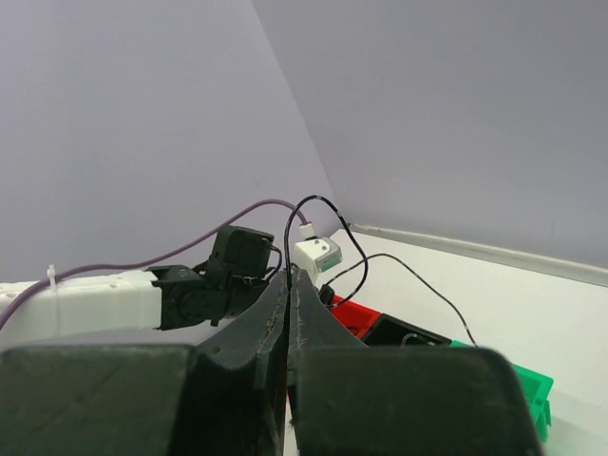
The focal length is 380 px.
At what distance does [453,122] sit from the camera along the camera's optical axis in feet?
2.062

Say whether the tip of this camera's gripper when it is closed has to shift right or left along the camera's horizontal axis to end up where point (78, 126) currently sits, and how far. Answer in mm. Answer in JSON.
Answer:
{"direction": "left", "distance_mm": 359}

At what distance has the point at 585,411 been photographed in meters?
0.443

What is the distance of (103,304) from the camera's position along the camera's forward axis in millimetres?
369

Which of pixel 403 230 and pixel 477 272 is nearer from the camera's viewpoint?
pixel 477 272

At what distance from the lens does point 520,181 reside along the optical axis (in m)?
0.612

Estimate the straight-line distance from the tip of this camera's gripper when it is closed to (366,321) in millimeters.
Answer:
520

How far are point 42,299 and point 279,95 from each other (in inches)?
24.43

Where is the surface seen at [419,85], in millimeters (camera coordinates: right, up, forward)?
(192, 245, 628)

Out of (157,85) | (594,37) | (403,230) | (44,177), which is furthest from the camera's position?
(403,230)

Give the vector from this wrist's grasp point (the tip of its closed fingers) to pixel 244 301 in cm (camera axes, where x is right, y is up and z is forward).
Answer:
(-6.9, -6.7, 30.6)

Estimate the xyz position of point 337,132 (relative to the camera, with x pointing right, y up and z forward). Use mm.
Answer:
(72, 219, 840)

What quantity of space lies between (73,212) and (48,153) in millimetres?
99

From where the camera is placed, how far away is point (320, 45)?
72.0 cm

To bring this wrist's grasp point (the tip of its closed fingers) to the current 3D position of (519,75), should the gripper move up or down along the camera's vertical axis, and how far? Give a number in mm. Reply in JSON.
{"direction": "up", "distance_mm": 233}

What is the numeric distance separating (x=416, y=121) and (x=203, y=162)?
1.351 ft

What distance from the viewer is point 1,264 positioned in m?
0.572

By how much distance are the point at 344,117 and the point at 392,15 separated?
241 millimetres

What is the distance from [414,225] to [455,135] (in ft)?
0.864

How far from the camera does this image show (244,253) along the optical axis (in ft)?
1.483

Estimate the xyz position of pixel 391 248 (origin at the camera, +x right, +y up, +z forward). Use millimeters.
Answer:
(194, -40, 843)

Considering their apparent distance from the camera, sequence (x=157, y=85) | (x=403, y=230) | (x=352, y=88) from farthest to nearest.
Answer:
1. (x=403, y=230)
2. (x=352, y=88)
3. (x=157, y=85)

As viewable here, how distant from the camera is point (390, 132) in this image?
734 millimetres

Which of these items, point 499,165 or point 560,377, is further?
point 499,165

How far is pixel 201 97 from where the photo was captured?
70.9 cm

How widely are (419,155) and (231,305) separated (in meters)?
0.476

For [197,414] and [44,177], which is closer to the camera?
[197,414]
